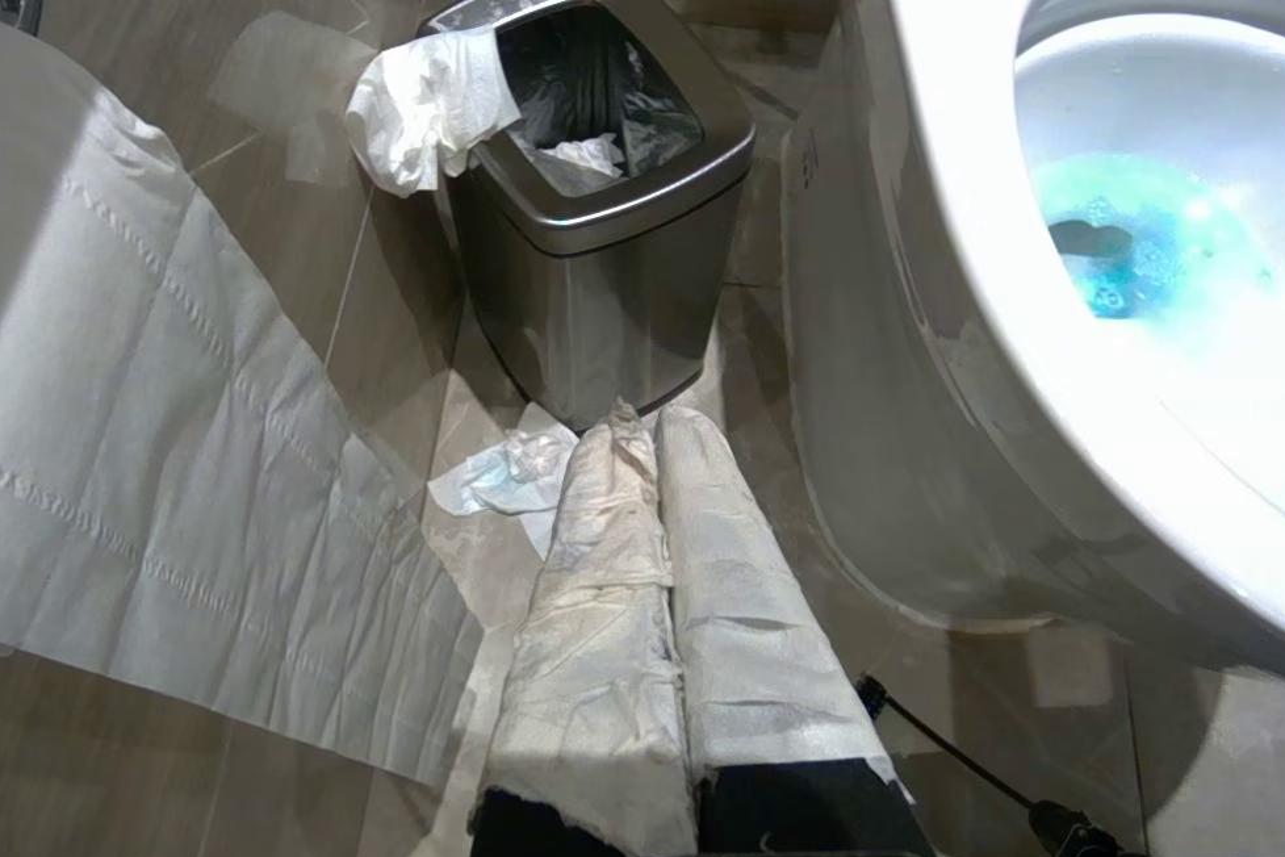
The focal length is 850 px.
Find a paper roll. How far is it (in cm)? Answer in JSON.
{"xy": [49, 468], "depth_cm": 15.3}
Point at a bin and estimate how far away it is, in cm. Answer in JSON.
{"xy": [593, 251], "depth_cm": 57.2}
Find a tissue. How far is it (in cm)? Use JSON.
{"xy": [428, 100], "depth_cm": 57.2}
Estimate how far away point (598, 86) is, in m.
0.687
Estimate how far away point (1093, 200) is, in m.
0.589
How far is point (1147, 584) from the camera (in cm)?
35.2
